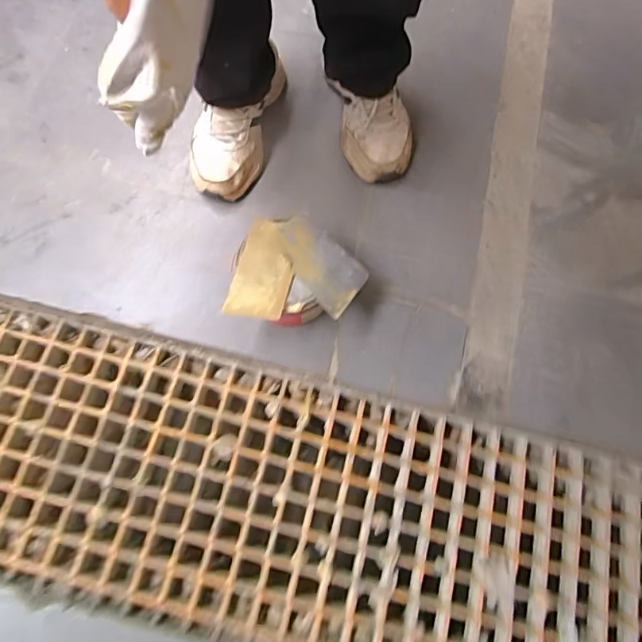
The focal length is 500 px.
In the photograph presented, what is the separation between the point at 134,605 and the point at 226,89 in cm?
65.4

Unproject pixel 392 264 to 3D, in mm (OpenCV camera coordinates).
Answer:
(107, -87, 733)

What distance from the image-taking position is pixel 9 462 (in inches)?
26.48

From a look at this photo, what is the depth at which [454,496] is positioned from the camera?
0.691 metres

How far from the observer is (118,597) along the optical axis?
0.637 m

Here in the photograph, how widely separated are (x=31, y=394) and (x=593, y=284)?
82.0 centimetres

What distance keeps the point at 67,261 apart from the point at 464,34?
79.1 cm

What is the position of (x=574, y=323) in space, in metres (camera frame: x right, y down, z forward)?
(0.365, 0.000, 0.719)

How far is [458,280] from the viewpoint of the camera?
737 mm

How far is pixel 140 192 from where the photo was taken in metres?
0.758

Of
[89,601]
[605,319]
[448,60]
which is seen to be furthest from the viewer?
[448,60]

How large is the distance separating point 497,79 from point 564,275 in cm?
36.8

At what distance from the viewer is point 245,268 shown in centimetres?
64.0

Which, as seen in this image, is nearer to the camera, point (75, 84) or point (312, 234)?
point (312, 234)

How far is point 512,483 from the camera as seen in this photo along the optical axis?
0.694 m

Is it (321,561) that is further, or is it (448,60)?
(448,60)

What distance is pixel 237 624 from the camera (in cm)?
63.8

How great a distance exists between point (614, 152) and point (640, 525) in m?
0.559

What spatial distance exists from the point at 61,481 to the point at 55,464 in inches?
1.05

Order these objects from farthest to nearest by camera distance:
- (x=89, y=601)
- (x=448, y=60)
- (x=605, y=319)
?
1. (x=448, y=60)
2. (x=605, y=319)
3. (x=89, y=601)

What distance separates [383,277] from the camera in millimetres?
723

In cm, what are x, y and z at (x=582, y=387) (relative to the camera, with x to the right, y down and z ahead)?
(36.2, 8.7, 70.3)
